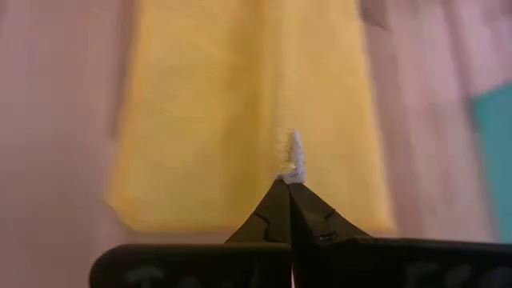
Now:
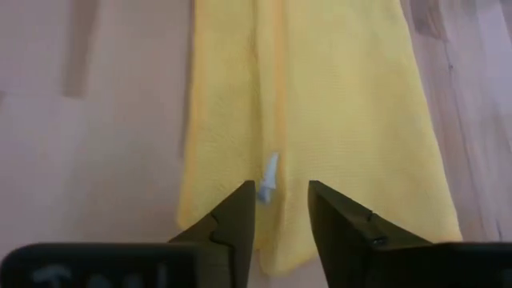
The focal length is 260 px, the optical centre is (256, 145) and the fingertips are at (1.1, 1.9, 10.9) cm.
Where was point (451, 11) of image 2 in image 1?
[397, 7]
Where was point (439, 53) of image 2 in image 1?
[382, 41]
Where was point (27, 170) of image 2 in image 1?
out of view
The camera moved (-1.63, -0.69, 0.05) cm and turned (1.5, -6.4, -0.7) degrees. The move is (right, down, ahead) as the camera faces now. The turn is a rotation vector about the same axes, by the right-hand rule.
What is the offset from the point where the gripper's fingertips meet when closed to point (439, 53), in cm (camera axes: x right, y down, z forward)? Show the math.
Same point in image 1: (382, 41)
Lens distortion: small, but the shift is too small to rely on once the turn is undone
Depth by eye ≈ 21.7 cm
Right of the camera ≈ 15.5 cm
Down from the camera ≈ -7.8 cm
From the fingertips = (right, down, depth) − fingertips = (15.5, -7.8, 21.7) − (1.1, 1.9, 10.9) = (14.4, -9.7, 10.8) cm
Between the fingers? no
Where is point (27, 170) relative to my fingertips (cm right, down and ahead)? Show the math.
Same point in image 1: out of view, so can't triangulate
Depth by eye ≈ 10.5 cm
Right of the camera ≈ -9.4 cm
Down from the camera ≈ 1.0 cm
From the fingertips = (right, down, depth) − fingertips = (-9.4, 1.0, 10.5) − (1.1, 1.9, 10.9) = (-10.5, -0.9, -0.4) cm
Between the fingers? no
